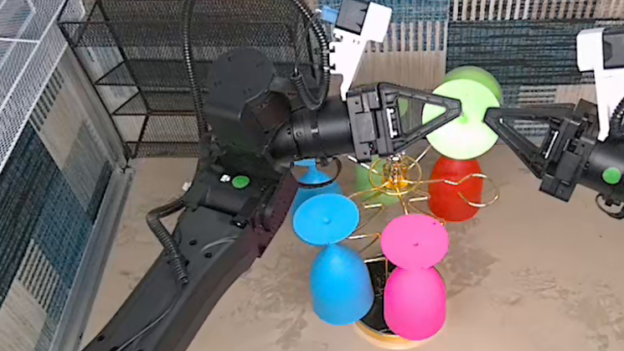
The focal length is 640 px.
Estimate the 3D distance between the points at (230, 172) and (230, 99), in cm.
8.5
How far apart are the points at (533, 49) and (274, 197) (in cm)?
70.3
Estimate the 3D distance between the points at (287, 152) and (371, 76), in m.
0.592
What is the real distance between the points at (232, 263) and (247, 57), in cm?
17.4
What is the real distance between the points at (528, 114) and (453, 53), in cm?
58.0
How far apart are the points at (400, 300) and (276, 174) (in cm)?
27.9
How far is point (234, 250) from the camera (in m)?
0.537
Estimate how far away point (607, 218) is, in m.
0.592
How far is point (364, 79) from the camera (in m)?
1.154
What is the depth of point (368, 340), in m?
0.963
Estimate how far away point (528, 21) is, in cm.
107.5
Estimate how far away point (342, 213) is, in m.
0.738
